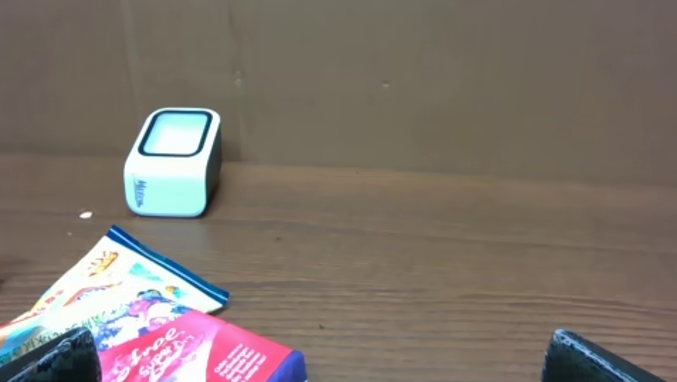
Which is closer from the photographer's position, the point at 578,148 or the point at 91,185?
the point at 91,185

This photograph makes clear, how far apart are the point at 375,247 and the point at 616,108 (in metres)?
0.379

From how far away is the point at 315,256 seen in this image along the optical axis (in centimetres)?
44.6

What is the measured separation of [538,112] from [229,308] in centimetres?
46.0

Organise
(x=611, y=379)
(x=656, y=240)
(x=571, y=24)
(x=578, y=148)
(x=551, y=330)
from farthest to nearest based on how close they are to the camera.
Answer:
(x=578, y=148)
(x=571, y=24)
(x=656, y=240)
(x=551, y=330)
(x=611, y=379)

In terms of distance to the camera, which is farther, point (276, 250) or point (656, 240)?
point (656, 240)

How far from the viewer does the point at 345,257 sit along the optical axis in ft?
1.462

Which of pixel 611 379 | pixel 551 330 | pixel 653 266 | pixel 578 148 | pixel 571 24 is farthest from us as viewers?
pixel 578 148

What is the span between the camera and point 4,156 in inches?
25.23

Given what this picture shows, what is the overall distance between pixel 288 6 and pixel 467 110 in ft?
0.865

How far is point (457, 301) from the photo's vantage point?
393 mm

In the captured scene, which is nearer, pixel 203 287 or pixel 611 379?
pixel 611 379

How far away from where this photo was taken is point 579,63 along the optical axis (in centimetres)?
57.3

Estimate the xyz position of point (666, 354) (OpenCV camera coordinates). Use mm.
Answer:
(241, 120, 348)

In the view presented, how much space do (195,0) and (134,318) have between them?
0.432m

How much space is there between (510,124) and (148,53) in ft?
1.598

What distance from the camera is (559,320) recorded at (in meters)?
0.376

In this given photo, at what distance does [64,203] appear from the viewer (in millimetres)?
521

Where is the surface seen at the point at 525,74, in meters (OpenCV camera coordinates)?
(0.234, -0.146, 0.583)

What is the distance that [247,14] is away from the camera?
1.867ft

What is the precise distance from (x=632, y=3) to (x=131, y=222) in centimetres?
61.9

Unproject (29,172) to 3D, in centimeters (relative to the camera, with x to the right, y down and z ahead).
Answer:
(-41.4, -2.5, 59.4)

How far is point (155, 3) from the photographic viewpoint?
568 mm
